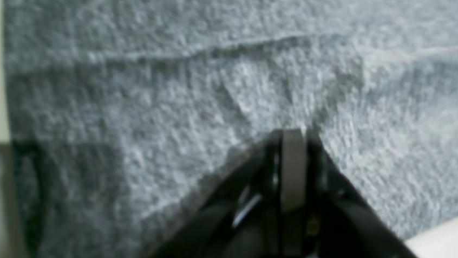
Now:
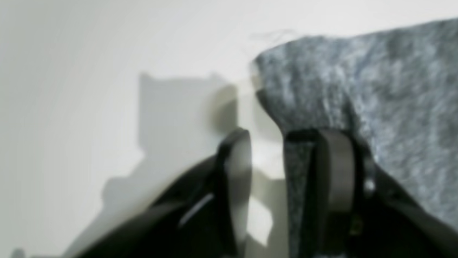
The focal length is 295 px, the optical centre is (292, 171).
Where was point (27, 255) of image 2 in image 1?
out of view
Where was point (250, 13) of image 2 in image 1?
out of view
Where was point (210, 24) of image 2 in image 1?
out of view
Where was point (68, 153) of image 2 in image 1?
out of view
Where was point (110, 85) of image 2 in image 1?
out of view
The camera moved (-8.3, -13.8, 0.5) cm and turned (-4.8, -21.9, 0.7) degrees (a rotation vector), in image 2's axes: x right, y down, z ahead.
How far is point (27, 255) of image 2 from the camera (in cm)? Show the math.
Match in image 1: out of view, so can't triangulate
Depth by eye ≈ 11.7 cm
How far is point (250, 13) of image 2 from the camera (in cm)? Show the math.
Match in image 1: out of view, so can't triangulate
Depth by eye ≈ 12.3 cm
